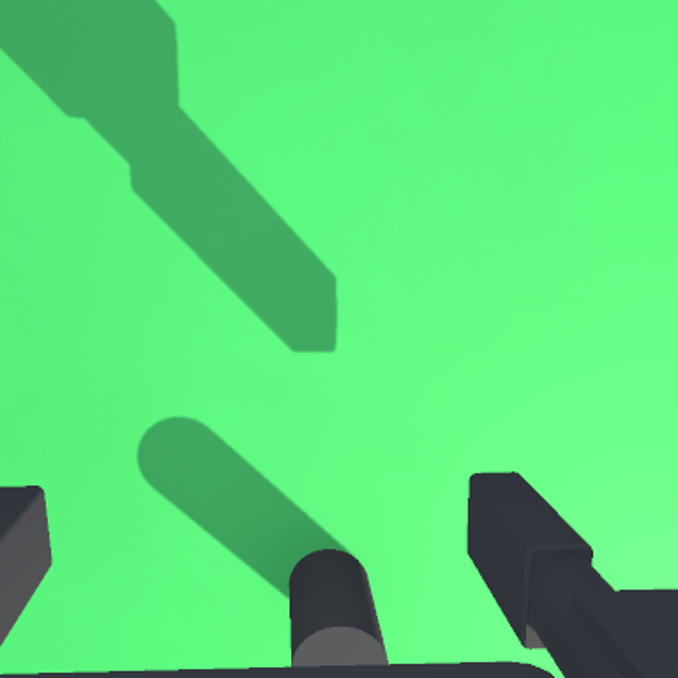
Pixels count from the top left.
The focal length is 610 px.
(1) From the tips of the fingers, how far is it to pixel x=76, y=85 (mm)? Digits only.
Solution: 92
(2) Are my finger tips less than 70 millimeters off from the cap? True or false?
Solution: True
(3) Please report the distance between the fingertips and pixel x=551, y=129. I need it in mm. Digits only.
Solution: 96
